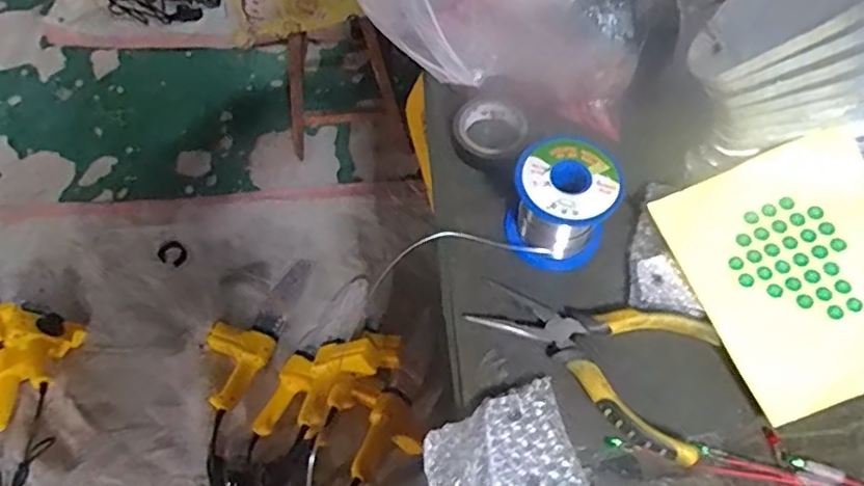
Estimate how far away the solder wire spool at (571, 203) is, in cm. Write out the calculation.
Edge pixels: (563, 136), (563, 271)
True size ≈ 8.9 cm
Size in the image = 271 - 136 = 135 px
Focal length ≈ 600 px
Distance from the camera = focal length × true size / size in the image = 600 × 8.9 / 135 = 39.6 cm
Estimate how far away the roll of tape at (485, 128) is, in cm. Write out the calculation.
Edge pixels: (451, 132), (528, 132)
True size ≈ 5.8 cm
Size in the image = 528 - 451 = 77 px
Distance from the camera = focal length × true size / size in the image = 600 × 5.8 / 77 = 45.2 cm
